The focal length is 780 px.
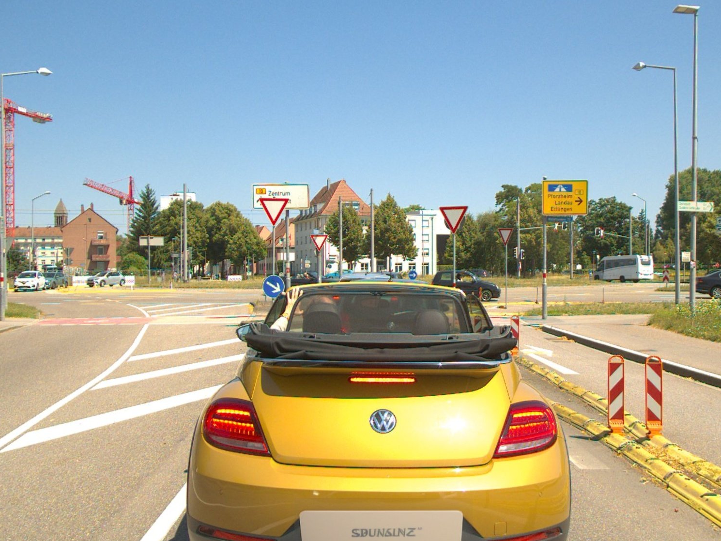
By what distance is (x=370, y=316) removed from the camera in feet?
15.2

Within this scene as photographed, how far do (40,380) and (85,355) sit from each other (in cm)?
368

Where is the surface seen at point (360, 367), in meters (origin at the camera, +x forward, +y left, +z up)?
(3.44, 0.00, -0.41)

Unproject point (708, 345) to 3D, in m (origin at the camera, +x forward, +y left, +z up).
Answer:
(15.06, -6.78, -1.39)

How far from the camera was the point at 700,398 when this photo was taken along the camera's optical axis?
9.76m

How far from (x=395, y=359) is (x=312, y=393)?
429 millimetres

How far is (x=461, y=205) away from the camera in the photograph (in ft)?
70.7

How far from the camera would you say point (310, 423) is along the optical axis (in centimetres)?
331

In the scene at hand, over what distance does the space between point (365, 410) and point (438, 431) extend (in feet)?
1.06

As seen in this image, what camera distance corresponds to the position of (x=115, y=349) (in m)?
16.4

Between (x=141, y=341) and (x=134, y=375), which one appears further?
(x=141, y=341)

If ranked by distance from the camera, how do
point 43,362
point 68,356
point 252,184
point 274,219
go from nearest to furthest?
point 43,362
point 68,356
point 274,219
point 252,184

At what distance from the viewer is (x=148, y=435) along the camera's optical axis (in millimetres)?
7440

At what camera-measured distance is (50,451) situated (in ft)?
22.3

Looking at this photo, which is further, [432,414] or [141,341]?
[141,341]

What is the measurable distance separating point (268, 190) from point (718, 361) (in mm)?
16090

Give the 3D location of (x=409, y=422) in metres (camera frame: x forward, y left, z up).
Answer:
(3.17, -0.20, -0.59)

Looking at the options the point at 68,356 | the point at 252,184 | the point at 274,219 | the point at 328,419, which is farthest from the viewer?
the point at 252,184

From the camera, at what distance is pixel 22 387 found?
1114cm

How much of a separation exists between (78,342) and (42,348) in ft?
3.79

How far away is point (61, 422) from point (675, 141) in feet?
98.3

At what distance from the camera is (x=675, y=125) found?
32492 millimetres

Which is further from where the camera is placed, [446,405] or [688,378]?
[688,378]
